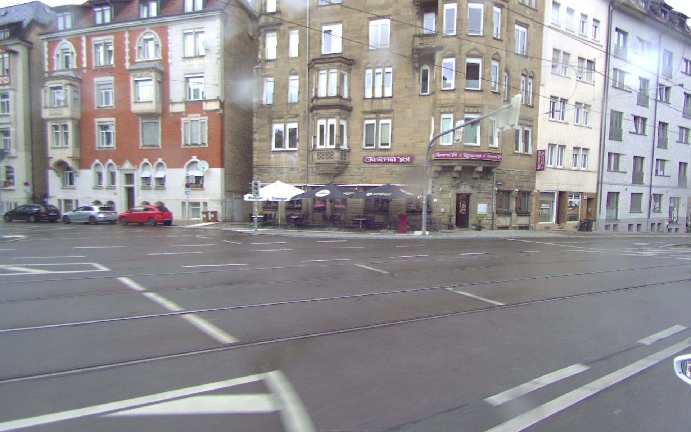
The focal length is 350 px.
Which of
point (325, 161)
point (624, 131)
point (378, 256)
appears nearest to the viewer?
point (378, 256)

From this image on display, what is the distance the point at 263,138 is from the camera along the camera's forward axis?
2787cm

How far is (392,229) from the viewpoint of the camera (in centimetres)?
2276

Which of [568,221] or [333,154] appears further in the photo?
[568,221]

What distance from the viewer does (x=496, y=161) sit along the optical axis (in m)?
24.1

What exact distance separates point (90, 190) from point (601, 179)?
152 ft

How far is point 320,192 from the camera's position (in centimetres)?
2243

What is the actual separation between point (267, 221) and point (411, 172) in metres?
11.1

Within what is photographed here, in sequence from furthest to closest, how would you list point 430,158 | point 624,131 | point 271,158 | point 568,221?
point 624,131, point 568,221, point 271,158, point 430,158

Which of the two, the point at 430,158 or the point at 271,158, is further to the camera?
the point at 271,158

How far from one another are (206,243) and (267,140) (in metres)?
16.1

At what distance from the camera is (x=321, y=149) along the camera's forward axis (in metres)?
25.8

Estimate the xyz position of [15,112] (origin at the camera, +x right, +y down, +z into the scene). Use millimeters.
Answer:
(-32570, -9958, 34717)

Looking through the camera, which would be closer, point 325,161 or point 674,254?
point 674,254

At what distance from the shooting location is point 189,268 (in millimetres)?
7790

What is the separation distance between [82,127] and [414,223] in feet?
103

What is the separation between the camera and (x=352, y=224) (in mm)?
25208

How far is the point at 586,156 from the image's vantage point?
101 feet

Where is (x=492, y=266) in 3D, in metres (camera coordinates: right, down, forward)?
(3.90, 1.24, 9.60)

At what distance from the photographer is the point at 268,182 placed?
24.4 m

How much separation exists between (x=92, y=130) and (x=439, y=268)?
35891mm

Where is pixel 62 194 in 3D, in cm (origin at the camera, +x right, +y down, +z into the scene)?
(-2700, -219, 3352)

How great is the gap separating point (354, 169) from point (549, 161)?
16.1m
